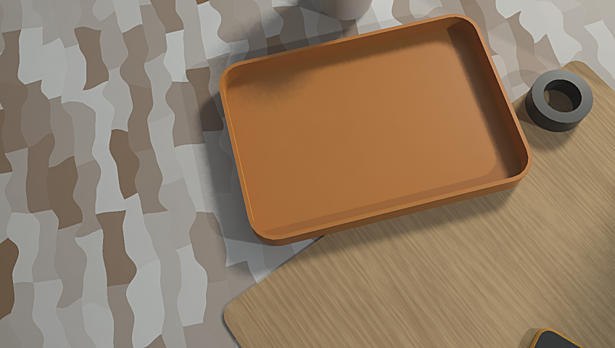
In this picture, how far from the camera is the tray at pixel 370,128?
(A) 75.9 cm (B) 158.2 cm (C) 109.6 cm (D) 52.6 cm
D
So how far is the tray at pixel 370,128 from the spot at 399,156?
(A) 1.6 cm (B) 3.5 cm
B
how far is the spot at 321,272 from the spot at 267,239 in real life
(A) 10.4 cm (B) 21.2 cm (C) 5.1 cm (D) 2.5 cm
C
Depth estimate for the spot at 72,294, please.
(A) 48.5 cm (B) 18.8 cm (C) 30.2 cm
A
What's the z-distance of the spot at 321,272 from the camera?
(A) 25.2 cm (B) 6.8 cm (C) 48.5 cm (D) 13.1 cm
C
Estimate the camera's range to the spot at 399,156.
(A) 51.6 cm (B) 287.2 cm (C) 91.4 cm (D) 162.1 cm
A
